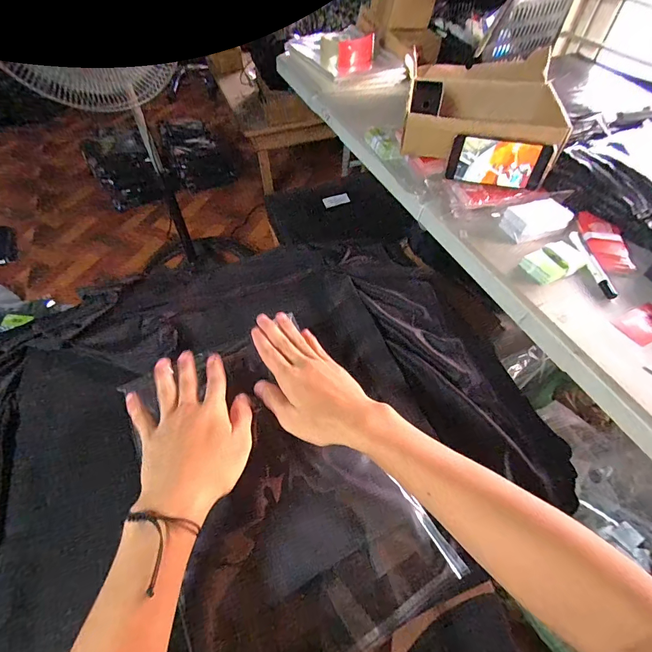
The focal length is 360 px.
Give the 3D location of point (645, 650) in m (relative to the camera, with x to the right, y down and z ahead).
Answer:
(0.201, 0.203, 0.225)

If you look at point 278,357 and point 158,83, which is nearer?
point 278,357

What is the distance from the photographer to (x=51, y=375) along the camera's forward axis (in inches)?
17.88

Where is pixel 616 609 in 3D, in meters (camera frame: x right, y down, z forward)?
(0.195, 0.191, 0.241)

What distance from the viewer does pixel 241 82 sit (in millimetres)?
1915

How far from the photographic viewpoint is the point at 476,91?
0.78 m

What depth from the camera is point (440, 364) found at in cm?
48.4

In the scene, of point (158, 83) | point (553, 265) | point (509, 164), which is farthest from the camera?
point (158, 83)

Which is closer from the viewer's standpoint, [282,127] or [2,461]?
[2,461]

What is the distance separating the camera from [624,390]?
0.42 metres

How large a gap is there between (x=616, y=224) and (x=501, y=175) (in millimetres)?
202

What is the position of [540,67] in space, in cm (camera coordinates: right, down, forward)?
(43.4, -52.1, 72.4)

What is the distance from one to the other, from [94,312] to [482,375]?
21.55 inches

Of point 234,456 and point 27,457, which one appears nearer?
point 234,456

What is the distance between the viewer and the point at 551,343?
0.48 metres

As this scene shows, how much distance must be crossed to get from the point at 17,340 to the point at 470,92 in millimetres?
950

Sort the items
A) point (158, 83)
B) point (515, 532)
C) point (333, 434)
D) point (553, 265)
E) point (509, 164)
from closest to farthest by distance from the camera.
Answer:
point (515, 532)
point (333, 434)
point (553, 265)
point (509, 164)
point (158, 83)

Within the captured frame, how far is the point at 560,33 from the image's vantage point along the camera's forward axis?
1034mm

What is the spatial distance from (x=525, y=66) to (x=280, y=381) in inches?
33.16

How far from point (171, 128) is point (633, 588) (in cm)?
250.7

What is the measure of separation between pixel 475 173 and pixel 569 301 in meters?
0.28

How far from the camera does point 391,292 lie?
0.56 meters

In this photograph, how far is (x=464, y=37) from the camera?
1.01 m
